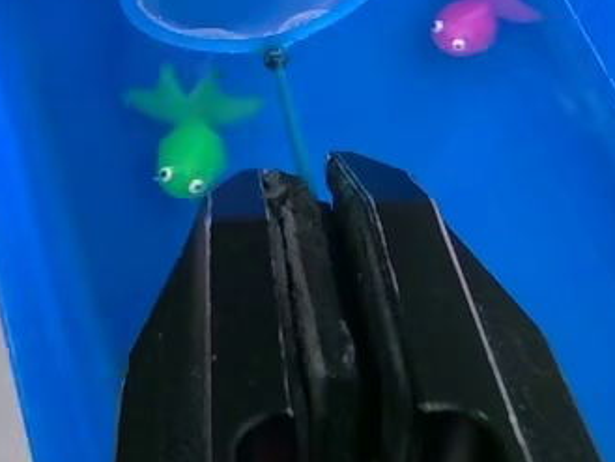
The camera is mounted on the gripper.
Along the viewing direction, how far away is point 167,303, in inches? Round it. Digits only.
3

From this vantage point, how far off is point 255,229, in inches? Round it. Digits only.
3

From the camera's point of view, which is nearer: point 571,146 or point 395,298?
point 395,298

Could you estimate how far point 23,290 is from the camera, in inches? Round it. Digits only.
5

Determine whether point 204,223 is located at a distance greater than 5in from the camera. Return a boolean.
False

